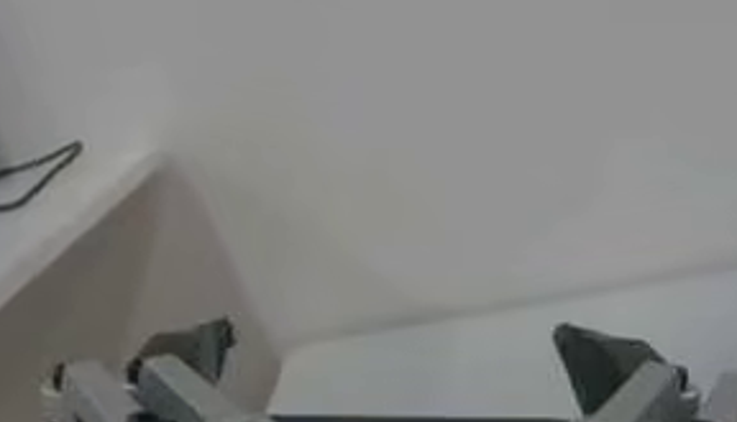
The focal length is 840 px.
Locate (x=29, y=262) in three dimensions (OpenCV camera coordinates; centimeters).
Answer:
(-20.7, 3.0, 51.7)

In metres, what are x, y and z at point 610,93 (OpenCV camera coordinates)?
(0.194, -0.095, 0.669)

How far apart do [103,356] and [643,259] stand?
1.643 feet

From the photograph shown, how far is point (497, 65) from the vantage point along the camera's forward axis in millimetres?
672

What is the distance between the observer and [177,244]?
29.96 inches

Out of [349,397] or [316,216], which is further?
[316,216]

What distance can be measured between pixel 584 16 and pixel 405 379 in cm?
31.8

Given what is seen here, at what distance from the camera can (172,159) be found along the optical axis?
0.733 metres

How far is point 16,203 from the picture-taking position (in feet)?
2.053

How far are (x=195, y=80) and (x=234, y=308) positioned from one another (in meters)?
0.211

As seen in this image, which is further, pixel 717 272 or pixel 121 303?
pixel 121 303

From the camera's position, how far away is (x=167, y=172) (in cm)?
73.8

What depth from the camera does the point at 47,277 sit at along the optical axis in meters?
0.790

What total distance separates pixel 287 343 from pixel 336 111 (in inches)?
8.80

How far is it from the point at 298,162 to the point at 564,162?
0.223m

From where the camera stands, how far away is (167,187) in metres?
0.743

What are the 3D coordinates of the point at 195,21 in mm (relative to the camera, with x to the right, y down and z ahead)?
(-144, -158, 688)

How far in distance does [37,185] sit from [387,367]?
313 mm

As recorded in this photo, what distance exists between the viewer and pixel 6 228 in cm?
57.8

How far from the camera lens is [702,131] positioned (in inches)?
26.39

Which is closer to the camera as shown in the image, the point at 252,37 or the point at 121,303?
the point at 252,37
